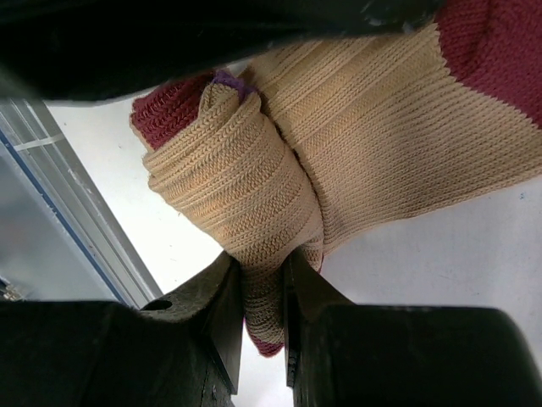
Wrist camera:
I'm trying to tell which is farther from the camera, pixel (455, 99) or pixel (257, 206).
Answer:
pixel (257, 206)
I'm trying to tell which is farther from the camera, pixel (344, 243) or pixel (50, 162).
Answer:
pixel (50, 162)
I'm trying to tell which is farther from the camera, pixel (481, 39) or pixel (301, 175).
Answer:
pixel (301, 175)
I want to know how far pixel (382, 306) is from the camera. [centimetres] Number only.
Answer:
3.4
